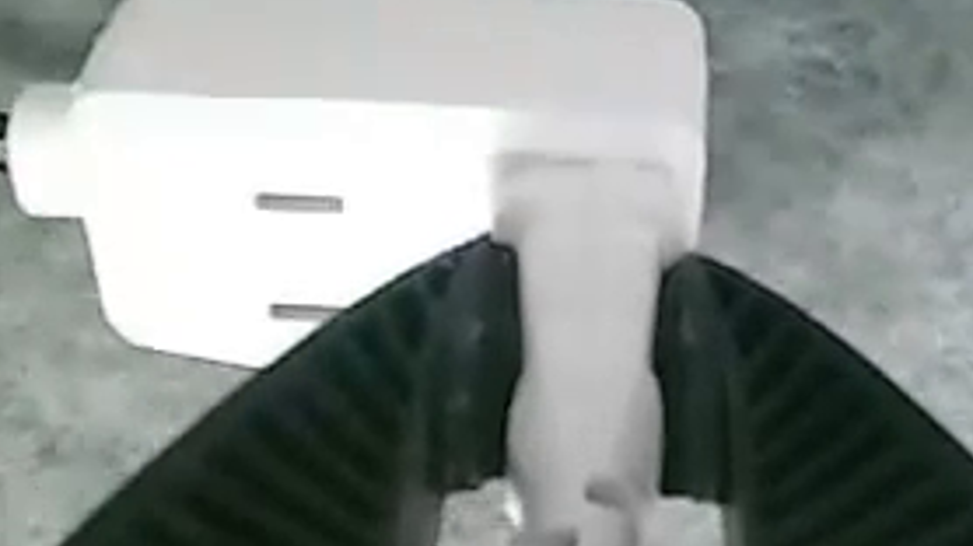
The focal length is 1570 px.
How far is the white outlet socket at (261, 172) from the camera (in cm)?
13.7
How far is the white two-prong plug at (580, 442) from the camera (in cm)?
11.7
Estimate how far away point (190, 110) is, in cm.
12.5
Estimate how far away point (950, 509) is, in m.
0.097
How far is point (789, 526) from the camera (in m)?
0.098
